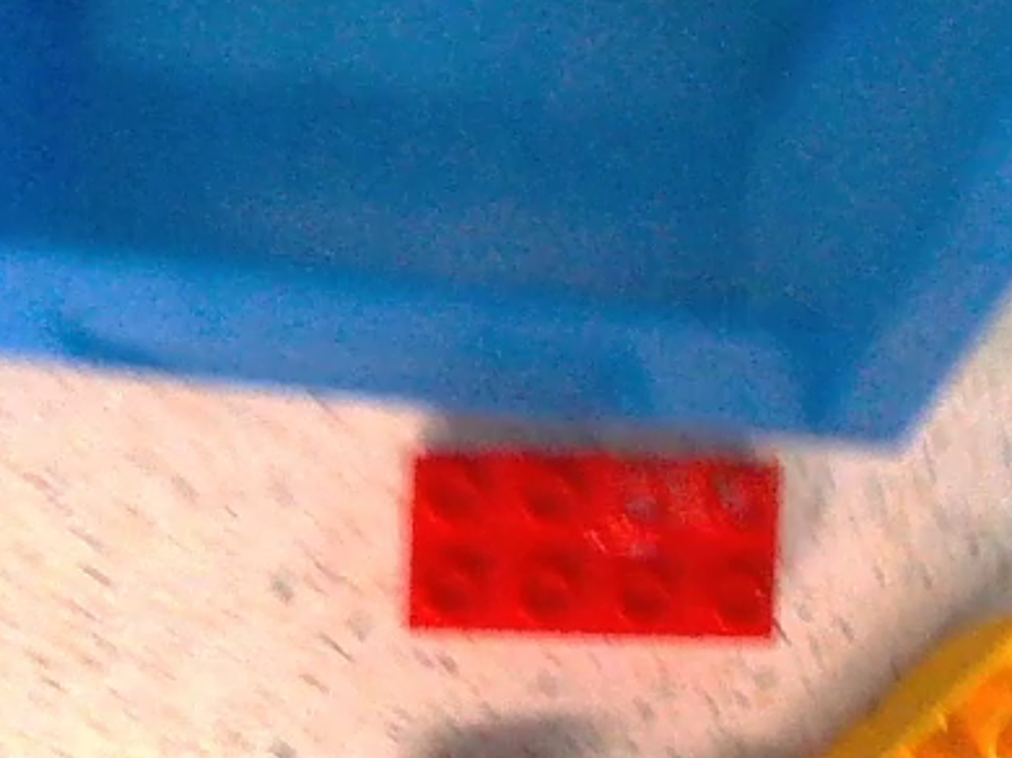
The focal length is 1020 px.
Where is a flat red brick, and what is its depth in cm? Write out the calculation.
Location: (592, 543)
Endpoints: (407, 538), (775, 549)
Size in the image = sqrt((775 - 407)**2 + (549 - 538)**2) = 368 px
Physical size ~ 6.2 cm
Distance = focal length * physical size / size in the image = 1020 * 6.2 / 368 = 17.2 cm
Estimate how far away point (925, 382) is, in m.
0.12
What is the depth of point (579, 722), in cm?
19.1
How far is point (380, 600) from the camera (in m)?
0.19
